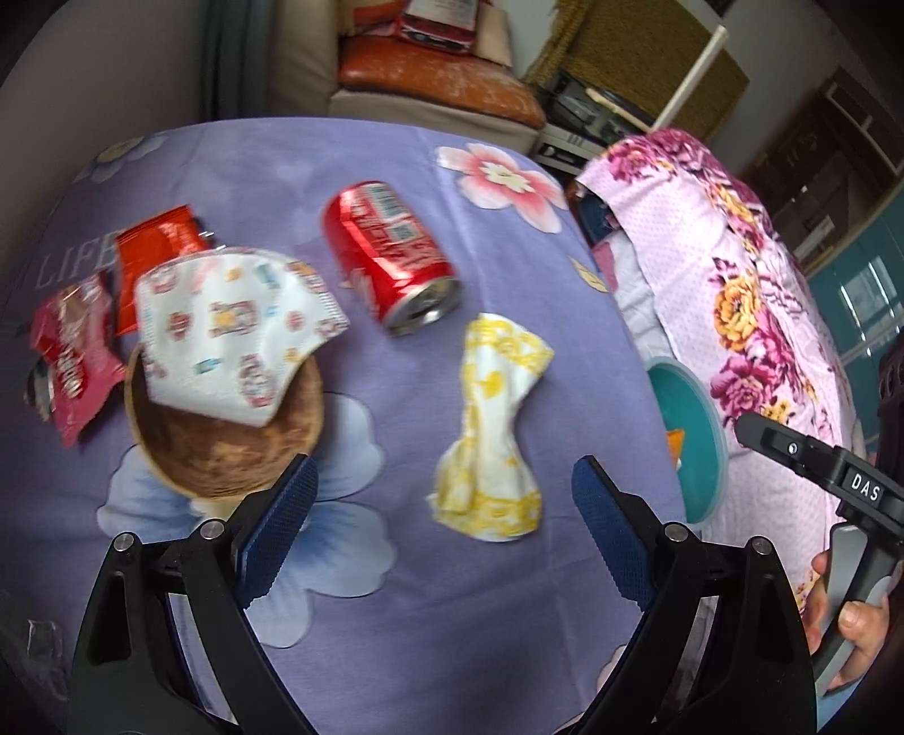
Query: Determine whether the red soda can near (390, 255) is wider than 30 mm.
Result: yes
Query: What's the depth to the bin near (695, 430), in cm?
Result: 42.1 cm
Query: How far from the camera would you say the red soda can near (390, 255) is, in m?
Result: 0.181 m
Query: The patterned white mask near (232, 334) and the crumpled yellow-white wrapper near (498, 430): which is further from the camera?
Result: the crumpled yellow-white wrapper
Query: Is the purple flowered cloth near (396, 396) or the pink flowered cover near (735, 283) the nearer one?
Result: the purple flowered cloth
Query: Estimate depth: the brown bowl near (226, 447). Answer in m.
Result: 0.152 m
